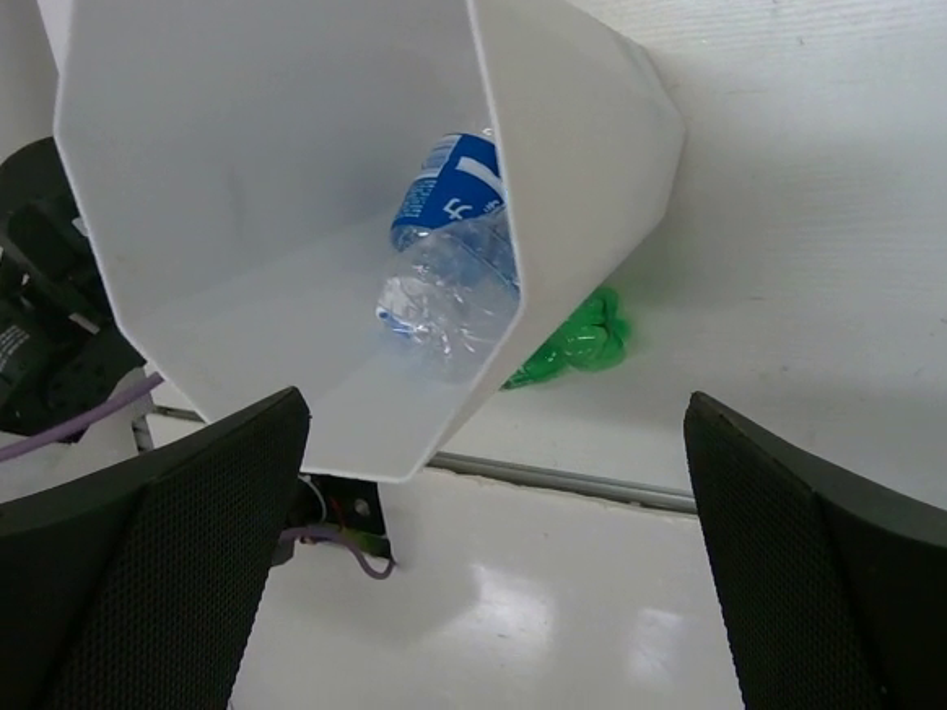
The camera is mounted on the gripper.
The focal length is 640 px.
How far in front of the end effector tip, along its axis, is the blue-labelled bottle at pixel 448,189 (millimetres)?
183 mm.
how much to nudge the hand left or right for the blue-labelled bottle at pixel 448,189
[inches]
Left: 1.3 in.
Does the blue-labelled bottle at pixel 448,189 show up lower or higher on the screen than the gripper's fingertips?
Higher.
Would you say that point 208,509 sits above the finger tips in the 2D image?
No.
